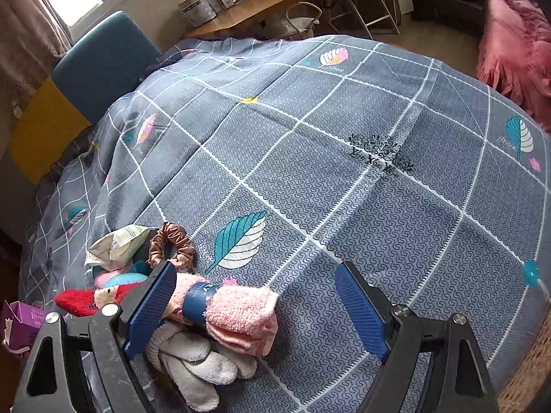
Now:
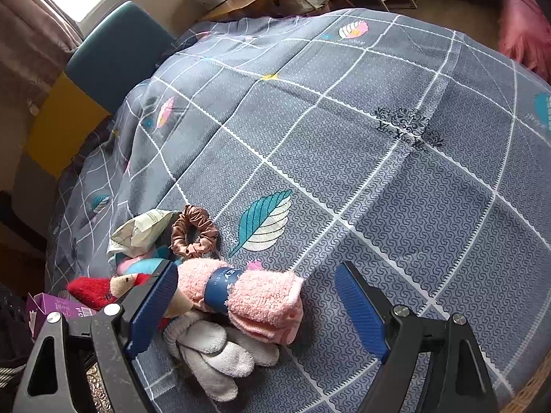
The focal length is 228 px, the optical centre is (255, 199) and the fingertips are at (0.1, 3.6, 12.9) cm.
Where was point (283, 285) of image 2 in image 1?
[260, 298]
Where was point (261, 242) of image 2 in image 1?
[236, 260]
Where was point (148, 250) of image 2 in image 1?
[125, 265]
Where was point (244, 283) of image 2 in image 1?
[222, 296]
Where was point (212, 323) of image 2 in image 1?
[192, 334]
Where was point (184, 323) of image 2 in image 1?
[167, 332]
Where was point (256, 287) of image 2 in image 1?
[233, 300]
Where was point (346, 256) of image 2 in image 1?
[318, 274]
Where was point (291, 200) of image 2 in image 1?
[265, 220]
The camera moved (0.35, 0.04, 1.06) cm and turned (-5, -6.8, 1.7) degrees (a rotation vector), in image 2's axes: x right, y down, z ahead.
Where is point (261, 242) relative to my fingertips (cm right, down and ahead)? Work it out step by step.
Match in image 1: (236, 260)
Lens distortion: small
With the camera's turn undone = (236, 260) rotated by (5, 6.8, -1.7) degrees = (265, 239)
Parallax in x = 265 - 261 = 4 px, too small to triangulate
Depth by eye ≈ 21.0 cm
Right of the camera = (x - centre x) * depth / focal length = (261 - 255) * 21.0 / 228 = 0.6 cm
Down from the camera = (y - centre y) * depth / focal length = (242 - 199) * 21.0 / 228 = 4.0 cm
Offset = (right, down, depth) - fingertips = (0.6, 4.0, 21.0) - (0.1, 3.6, 12.9) = (0.5, 0.4, 8.1) cm
Would closing now pinch that exact spot? no
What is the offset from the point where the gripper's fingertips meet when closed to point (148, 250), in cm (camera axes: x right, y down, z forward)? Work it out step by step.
Match in image 1: (125, 265)
Lens distortion: too large to triangulate
Depth by eye ≈ 25.6 cm
Right of the camera ≈ -13.4 cm
Down from the camera ≈ 6.3 cm
Offset = (right, down, depth) - fingertips = (-13.4, 6.3, 25.6) - (0.1, 3.6, 12.9) = (-13.5, 2.7, 12.7) cm
Would closing now pinch that exact spot? no
